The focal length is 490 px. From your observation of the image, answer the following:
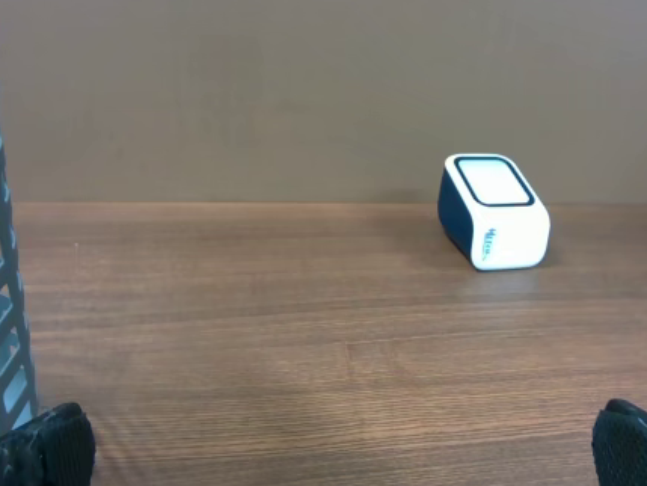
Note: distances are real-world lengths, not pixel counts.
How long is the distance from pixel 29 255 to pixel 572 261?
22.38 inches

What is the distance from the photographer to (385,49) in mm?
563

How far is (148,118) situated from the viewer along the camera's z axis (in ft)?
1.881

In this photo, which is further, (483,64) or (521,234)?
(483,64)

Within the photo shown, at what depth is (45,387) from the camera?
1.109ft

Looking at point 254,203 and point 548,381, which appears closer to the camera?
point 548,381

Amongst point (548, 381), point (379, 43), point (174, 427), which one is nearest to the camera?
point (174, 427)

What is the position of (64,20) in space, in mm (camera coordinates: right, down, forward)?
(-265, -228, 517)

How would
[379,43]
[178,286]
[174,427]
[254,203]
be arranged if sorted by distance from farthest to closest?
[254,203]
[379,43]
[178,286]
[174,427]

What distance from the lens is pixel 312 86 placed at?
575 mm

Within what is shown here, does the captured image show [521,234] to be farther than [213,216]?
No

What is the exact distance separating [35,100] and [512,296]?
546 millimetres

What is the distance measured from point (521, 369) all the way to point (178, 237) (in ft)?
1.207

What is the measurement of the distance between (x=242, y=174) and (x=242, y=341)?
28.3 centimetres

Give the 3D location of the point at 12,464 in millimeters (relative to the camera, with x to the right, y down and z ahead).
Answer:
(-46, 33, 74)

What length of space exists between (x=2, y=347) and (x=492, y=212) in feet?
1.369

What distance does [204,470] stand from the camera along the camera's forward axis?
0.285 metres

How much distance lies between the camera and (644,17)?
0.572 metres

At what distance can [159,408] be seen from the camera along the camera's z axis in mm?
325

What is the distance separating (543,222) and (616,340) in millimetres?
138

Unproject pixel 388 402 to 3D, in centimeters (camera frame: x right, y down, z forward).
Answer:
(4.5, 11.2, 33.8)

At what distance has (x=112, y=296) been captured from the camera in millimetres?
435

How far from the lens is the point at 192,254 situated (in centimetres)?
51.1
